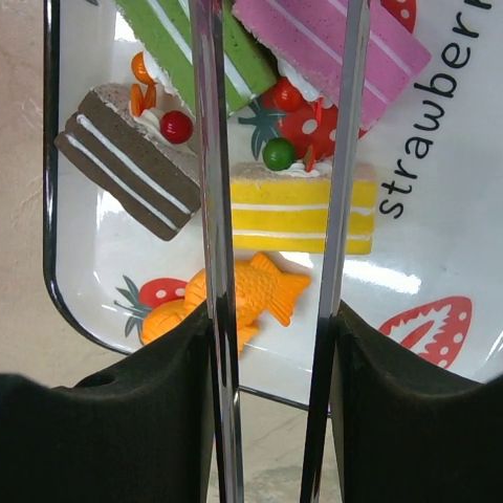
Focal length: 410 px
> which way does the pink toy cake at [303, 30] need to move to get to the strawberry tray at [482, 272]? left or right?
Right
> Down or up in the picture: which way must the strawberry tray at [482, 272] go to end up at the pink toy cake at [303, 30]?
Up
